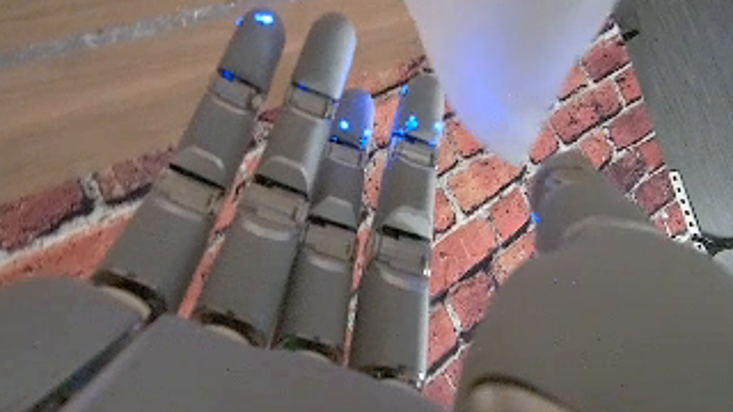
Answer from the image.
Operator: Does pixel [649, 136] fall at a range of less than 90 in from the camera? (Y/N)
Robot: Y
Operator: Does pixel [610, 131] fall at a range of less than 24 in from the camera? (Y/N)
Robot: N
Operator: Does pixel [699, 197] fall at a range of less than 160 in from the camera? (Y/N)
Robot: Y
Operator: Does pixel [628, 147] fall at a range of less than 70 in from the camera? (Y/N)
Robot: Y
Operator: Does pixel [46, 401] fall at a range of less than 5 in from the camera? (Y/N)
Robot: Y
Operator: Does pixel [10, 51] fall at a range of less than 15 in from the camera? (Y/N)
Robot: Y
